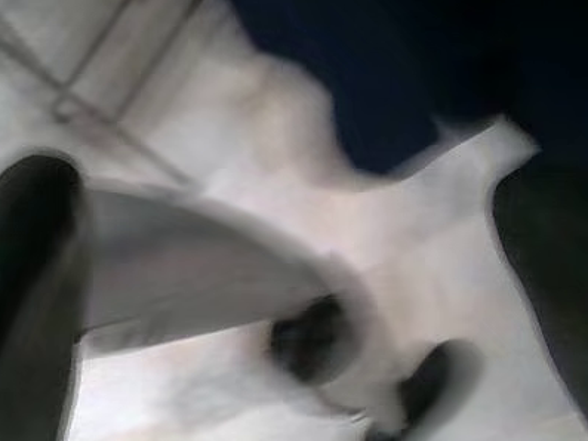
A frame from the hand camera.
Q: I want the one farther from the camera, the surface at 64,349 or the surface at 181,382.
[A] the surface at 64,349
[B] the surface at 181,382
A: [B]
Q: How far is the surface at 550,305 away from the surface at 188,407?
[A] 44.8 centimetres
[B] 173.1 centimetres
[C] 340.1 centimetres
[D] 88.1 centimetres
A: [D]
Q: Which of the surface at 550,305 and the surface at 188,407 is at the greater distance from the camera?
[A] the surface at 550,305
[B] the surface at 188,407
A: [B]
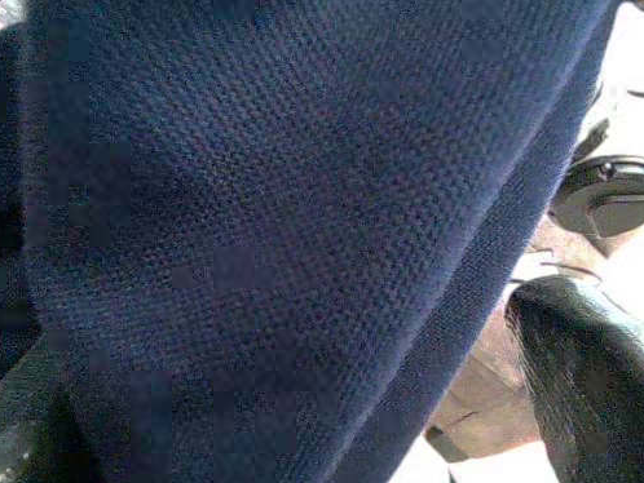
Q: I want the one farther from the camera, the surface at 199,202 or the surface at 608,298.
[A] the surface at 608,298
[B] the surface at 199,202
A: [A]
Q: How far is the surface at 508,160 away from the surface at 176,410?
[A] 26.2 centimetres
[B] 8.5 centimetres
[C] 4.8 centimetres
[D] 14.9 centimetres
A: [C]
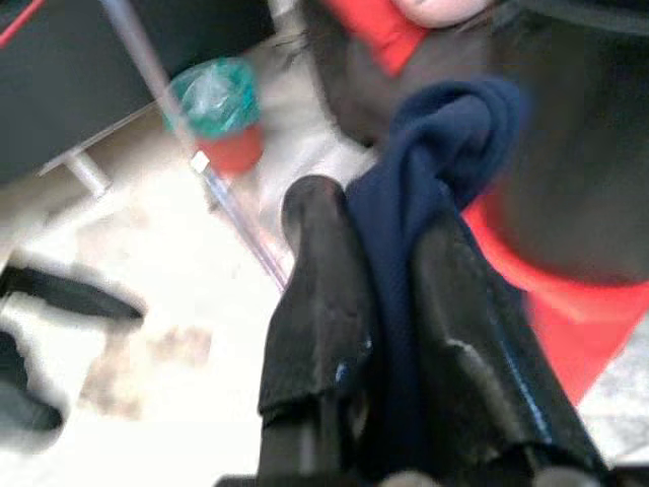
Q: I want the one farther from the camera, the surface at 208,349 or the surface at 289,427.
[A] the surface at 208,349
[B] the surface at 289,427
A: [A]
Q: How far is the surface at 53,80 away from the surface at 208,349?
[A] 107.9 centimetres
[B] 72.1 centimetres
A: [B]
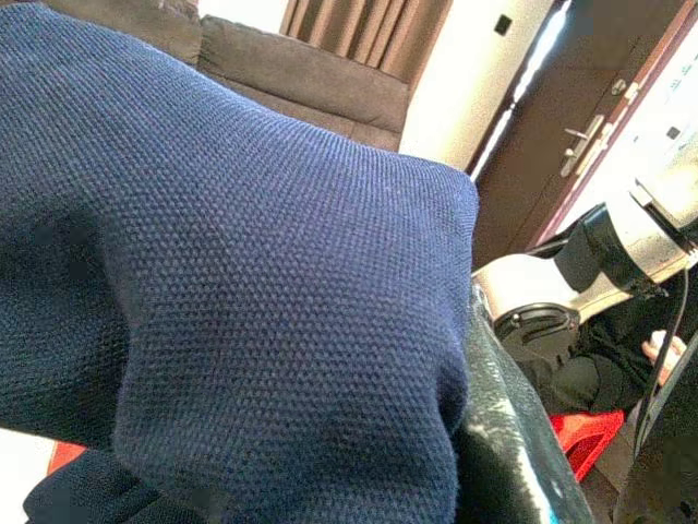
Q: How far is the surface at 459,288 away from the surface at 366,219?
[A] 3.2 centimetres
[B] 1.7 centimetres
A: [B]
